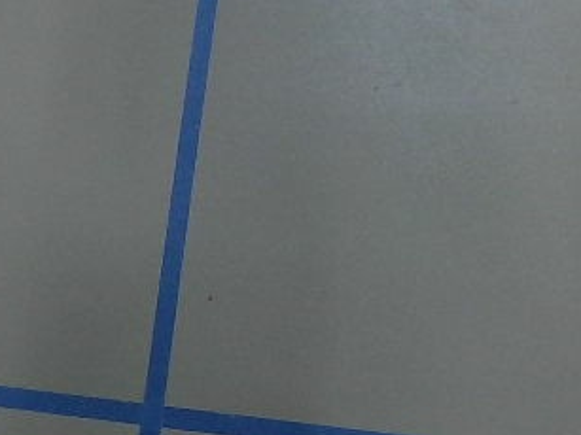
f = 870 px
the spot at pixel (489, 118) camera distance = 429 mm
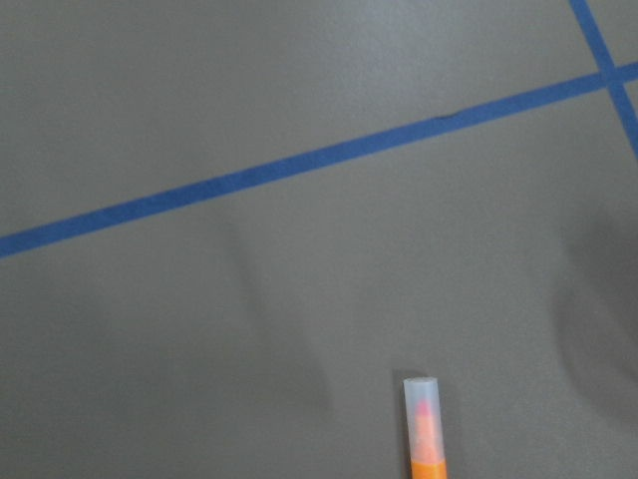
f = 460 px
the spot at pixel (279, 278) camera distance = 230 mm
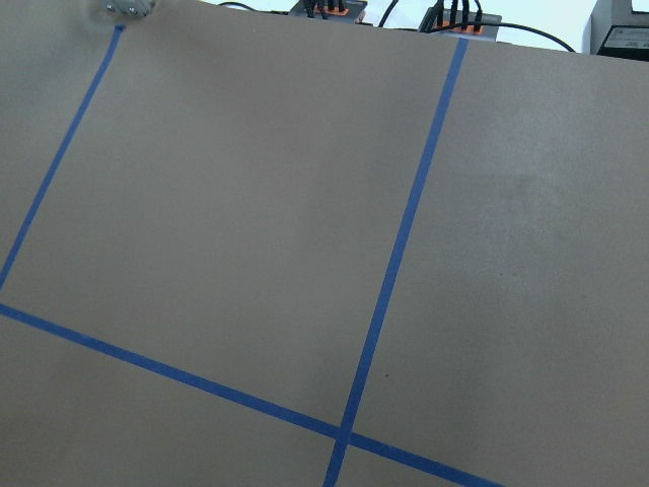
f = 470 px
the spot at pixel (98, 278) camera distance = 476 mm
